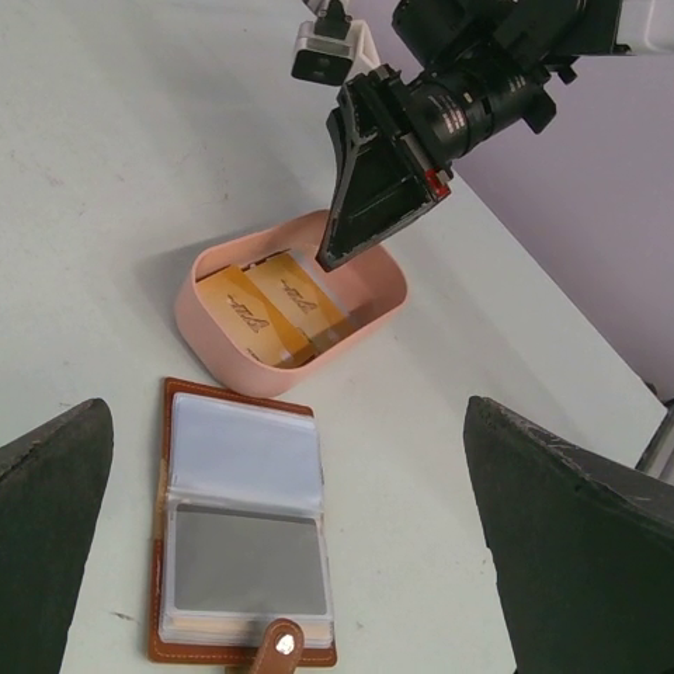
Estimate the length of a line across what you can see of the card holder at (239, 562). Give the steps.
True size ≈ 9.7 cm
Edges: (153, 520), (321, 526)
Size in pixels = √((321 − 153)² + (526 − 520)²) = 168 px
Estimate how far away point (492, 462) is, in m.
0.129
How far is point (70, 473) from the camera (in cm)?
12.1
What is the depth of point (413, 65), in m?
0.798
